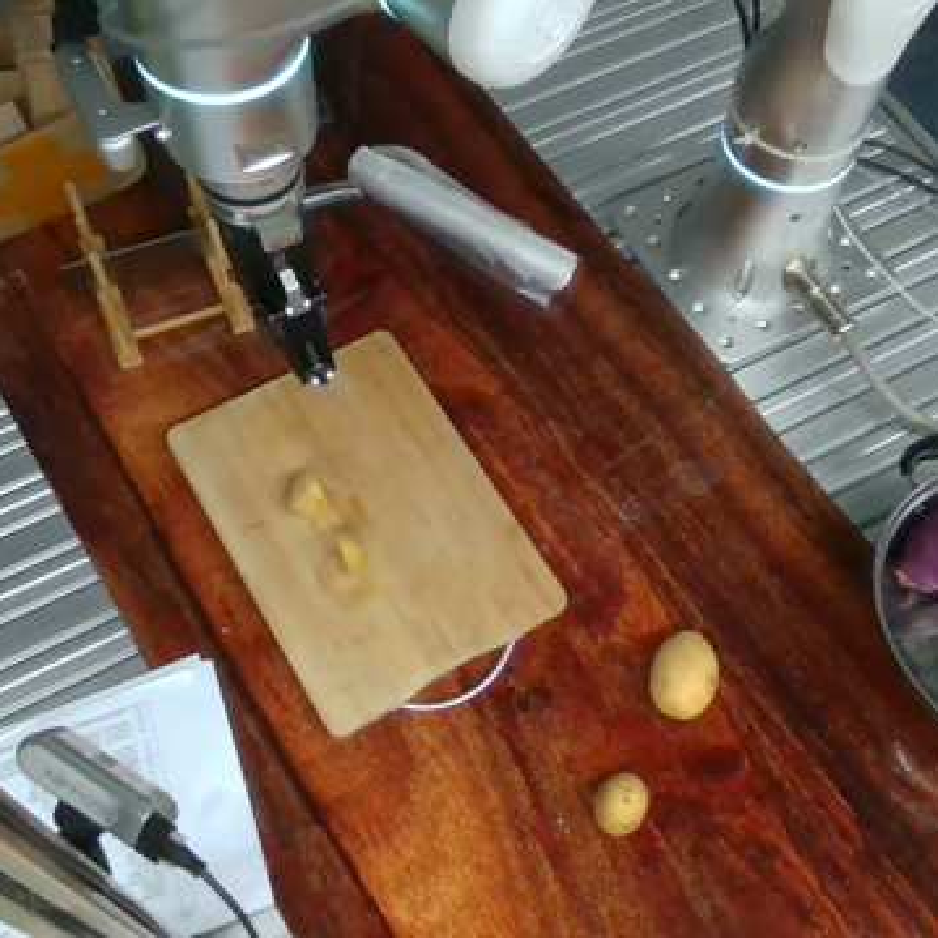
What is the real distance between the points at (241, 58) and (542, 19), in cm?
16.4
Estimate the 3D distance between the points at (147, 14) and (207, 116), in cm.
7.7
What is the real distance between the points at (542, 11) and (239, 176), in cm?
21.8
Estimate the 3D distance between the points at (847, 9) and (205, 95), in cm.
49.0
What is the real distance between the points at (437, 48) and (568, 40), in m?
0.074
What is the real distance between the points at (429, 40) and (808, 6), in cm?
40.8
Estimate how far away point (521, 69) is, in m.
0.647
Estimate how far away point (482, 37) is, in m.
0.614
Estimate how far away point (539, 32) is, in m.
0.633
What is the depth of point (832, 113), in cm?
99.9
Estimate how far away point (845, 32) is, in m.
0.909
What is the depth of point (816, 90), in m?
0.978
